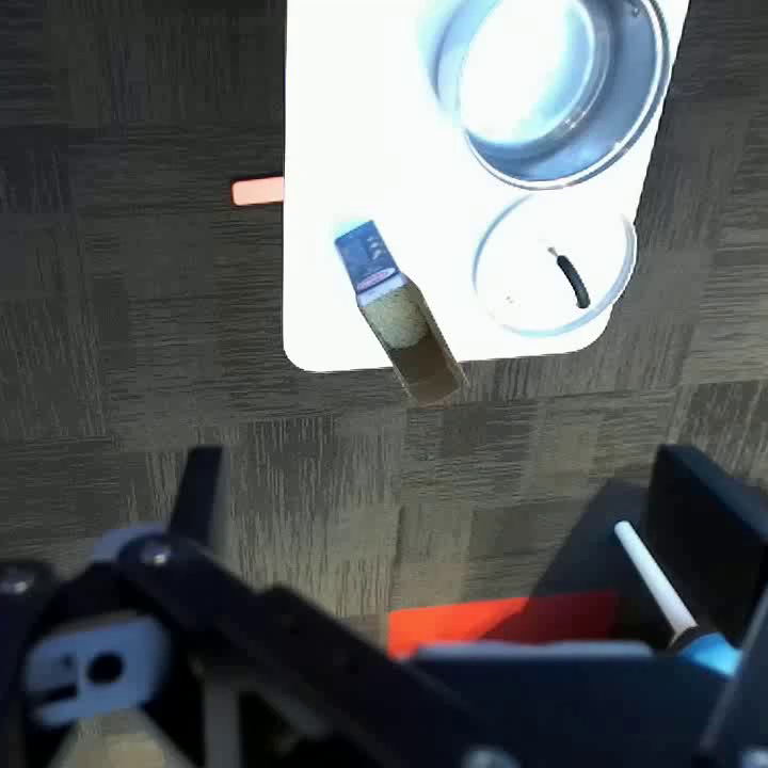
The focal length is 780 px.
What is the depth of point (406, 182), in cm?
74.0
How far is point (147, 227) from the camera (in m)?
1.371
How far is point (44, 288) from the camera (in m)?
1.406
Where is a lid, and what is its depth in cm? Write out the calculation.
Pixel: (559, 246)
Edges: (515, 331), (590, 198)
Size in the image = √((590 − 515)² + (331 − 198)²) = 153 px
Real size ≈ 14.9 cm
Distance = focal length × real size / size in the image = 780 × 14.9 / 153 = 76.0 cm
